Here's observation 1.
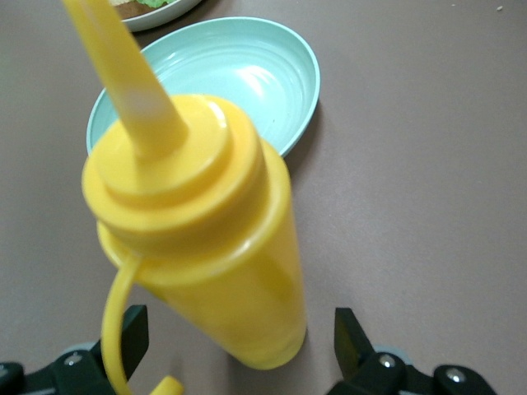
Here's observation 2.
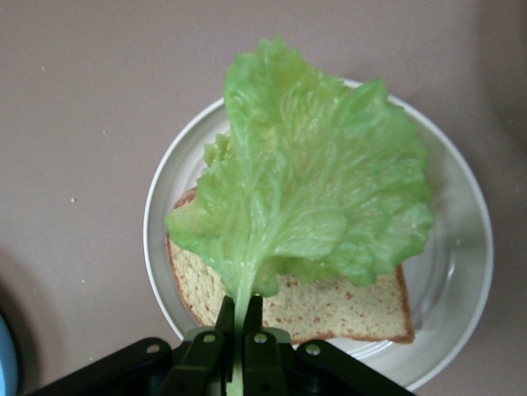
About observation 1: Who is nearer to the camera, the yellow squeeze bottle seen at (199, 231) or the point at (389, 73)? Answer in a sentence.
The yellow squeeze bottle seen at (199, 231) is the nearer one.
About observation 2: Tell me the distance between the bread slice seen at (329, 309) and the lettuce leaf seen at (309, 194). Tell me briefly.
About 9.2 centimeters, straight-line.
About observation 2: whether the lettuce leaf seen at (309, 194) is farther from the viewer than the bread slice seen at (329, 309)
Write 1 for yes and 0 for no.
0
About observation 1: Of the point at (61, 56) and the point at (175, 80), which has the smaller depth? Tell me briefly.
The point at (175, 80), it seems.
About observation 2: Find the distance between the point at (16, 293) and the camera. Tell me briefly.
Roughly 28.1 centimeters from the viewpoint.
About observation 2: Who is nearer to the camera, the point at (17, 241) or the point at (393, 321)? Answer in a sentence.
The point at (393, 321) is closer.
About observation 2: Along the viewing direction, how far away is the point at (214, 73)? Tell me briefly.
20.5 centimeters.
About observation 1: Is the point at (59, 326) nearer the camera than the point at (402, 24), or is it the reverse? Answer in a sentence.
It's the point at (59, 326).
